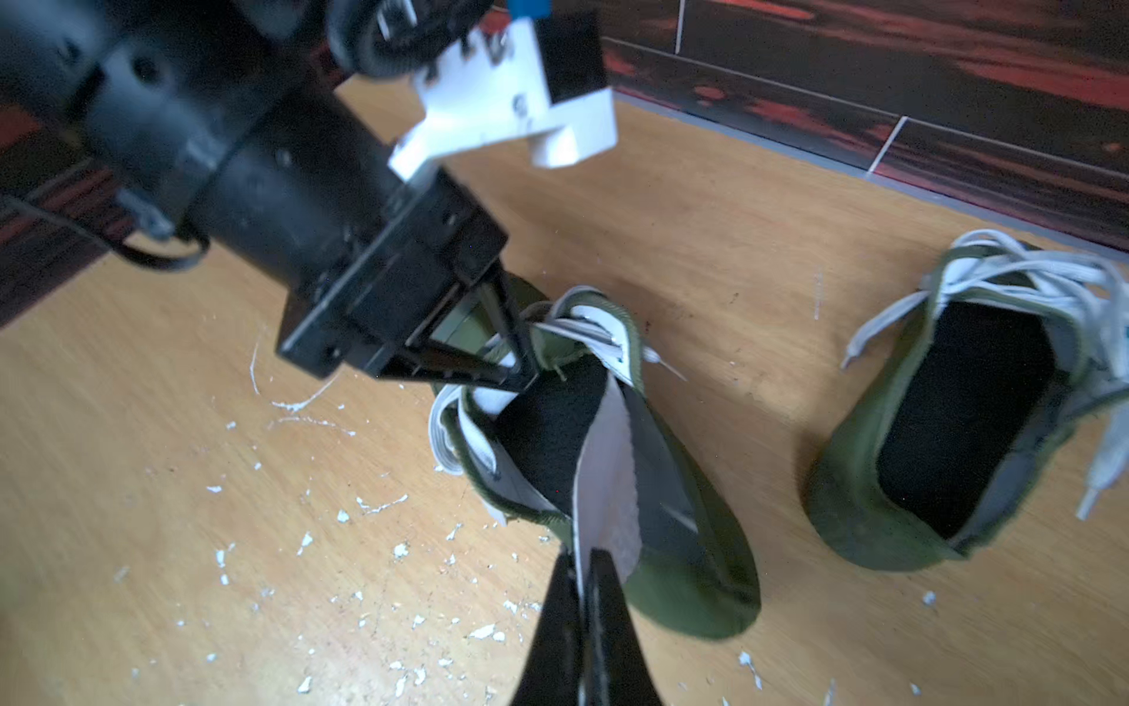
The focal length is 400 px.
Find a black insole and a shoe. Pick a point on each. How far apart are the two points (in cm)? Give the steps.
Black insole: at (978, 386), depth ~ 26.0 cm
Shoe: at (1009, 359), depth ~ 26.6 cm
Difference in the image plane ~ 3.2 cm
Depth difference = 26.6 - 26.0 = 0.6 cm
Distance = sqrt(difference in the image plane**2 + depth difference**2) = sqrt(3.2**2 + 0.6**2) = 3.3 cm
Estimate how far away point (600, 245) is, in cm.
36.9
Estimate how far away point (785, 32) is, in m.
0.354
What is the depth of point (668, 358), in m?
0.309
